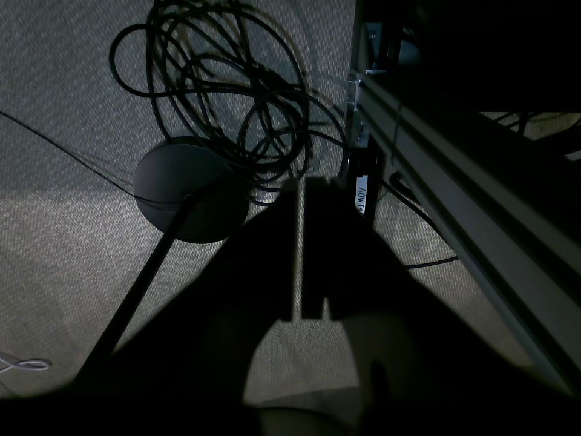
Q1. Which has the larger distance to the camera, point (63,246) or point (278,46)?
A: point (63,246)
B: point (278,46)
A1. A

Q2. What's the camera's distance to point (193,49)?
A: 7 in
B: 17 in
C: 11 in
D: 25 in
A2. D

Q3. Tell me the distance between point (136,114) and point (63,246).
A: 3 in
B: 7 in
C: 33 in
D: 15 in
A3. D

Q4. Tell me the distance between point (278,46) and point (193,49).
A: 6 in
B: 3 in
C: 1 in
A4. A

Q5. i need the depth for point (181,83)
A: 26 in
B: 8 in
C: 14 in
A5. A

